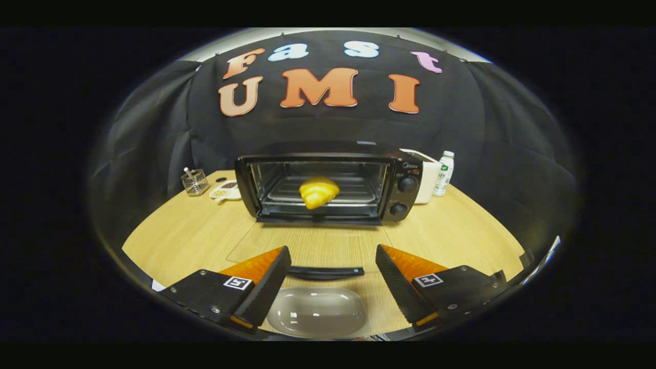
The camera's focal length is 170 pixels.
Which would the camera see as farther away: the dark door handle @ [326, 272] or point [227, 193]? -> Point [227, 193].
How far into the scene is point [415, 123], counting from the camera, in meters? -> About 0.669 meters.
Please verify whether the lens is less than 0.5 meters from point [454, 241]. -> Yes.
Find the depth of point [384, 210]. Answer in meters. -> About 0.345 meters.
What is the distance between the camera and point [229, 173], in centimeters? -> About 78.2 centimeters.
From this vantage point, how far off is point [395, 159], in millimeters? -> About 287 millimeters.
